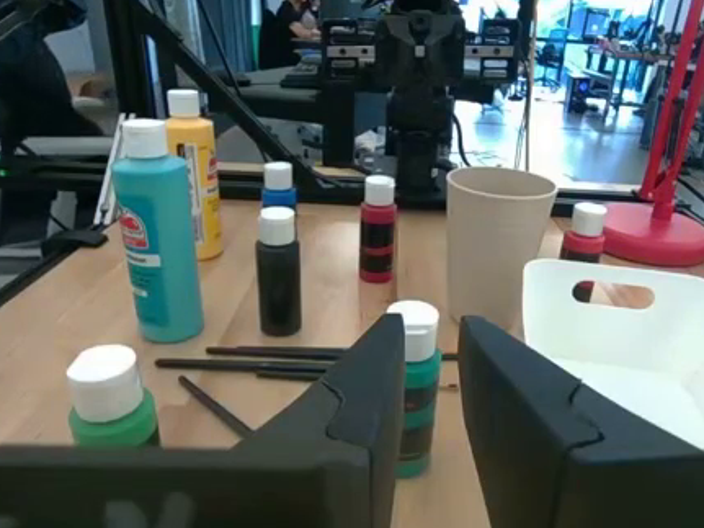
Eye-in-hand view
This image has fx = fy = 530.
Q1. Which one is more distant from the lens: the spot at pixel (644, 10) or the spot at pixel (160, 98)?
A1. The spot at pixel (644, 10).

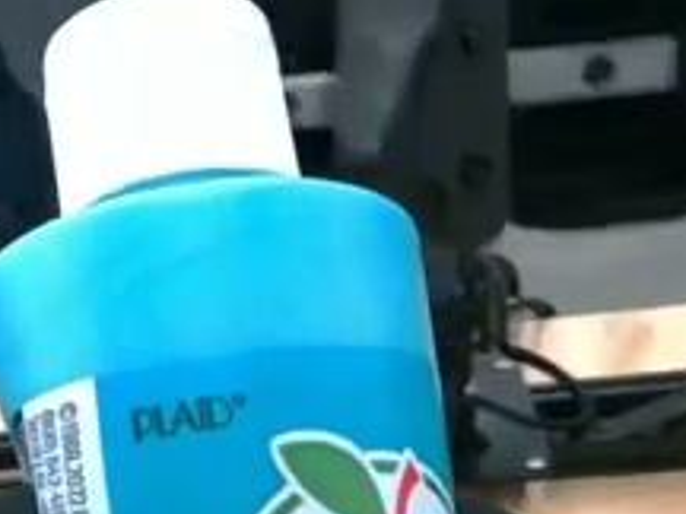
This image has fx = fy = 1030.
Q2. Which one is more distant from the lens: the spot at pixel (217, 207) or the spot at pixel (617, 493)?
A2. The spot at pixel (617, 493).

